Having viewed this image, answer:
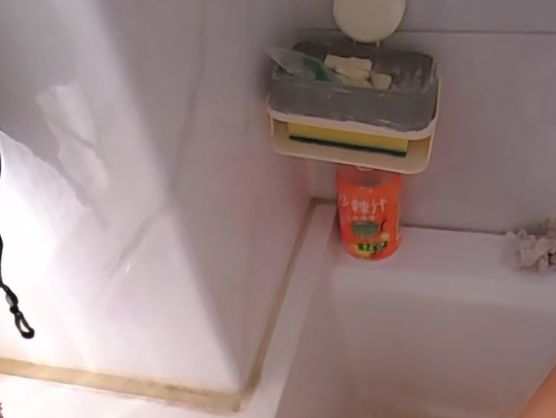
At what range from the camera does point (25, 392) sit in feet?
1.616

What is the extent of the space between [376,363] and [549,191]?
27.3 centimetres

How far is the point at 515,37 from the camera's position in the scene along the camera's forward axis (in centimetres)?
40.4

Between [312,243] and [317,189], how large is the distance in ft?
0.208

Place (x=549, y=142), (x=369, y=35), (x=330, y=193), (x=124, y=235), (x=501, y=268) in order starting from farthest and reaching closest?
(x=330, y=193), (x=501, y=268), (x=549, y=142), (x=369, y=35), (x=124, y=235)

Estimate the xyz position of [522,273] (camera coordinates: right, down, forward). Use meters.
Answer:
(0.233, 0.062, 0.513)

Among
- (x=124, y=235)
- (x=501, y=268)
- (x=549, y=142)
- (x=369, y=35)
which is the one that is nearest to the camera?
(x=124, y=235)

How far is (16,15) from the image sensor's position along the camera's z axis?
0.300 meters

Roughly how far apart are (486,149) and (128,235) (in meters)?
0.329

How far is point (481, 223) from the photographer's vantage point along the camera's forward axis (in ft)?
1.788

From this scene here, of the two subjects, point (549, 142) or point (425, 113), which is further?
point (549, 142)

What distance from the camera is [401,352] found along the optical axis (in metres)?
0.618

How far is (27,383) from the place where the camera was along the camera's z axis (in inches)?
19.67

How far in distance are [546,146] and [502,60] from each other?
0.102 metres

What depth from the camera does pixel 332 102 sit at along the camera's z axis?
384mm

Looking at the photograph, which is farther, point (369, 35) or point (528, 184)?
point (528, 184)

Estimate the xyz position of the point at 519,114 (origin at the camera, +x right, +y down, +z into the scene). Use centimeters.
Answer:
(21.2, -8.3, 46.2)

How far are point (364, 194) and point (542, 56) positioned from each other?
186 mm

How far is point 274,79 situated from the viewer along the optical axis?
39.6cm

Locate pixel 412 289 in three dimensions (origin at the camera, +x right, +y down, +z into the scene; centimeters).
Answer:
(13.2, 7.9, 54.0)

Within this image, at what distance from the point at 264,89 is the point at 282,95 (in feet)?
0.091

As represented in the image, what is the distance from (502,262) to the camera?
52.6 cm

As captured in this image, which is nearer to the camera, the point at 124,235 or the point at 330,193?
the point at 124,235
